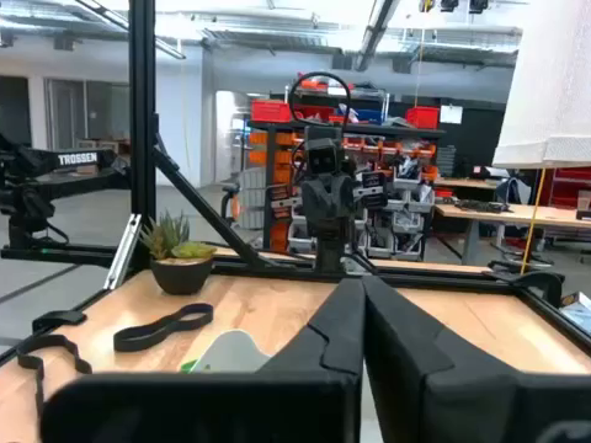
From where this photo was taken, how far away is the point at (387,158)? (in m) 2.206 metres or so.
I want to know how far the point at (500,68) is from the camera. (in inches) 177.0 inches, roughly.
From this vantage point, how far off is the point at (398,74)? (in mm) The point at (398,74) sits about 4733 millimetres away.
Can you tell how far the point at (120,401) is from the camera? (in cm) Estimated at 3.6 centimetres.
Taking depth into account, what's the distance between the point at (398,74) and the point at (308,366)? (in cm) About 515.9 centimetres apart.
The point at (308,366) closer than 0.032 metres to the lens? No
